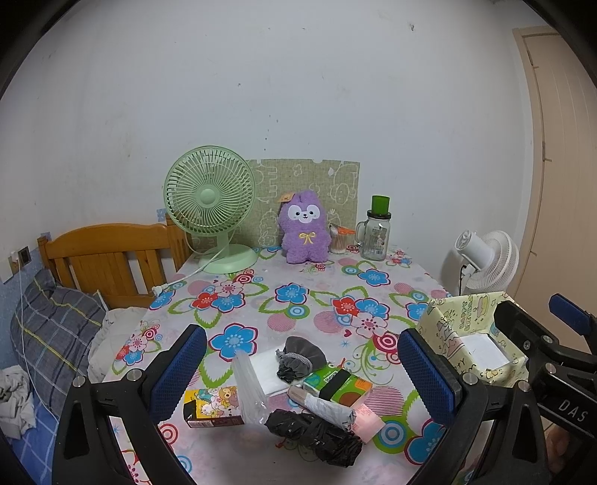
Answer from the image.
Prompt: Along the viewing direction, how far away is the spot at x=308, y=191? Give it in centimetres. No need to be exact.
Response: 69

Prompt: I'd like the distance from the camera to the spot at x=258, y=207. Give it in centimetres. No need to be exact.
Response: 71

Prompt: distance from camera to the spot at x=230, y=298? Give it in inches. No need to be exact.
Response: 19

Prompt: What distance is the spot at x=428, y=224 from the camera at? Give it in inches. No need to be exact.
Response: 31

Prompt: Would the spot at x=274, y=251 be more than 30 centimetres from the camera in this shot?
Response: yes

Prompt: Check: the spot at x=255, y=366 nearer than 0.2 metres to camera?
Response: no

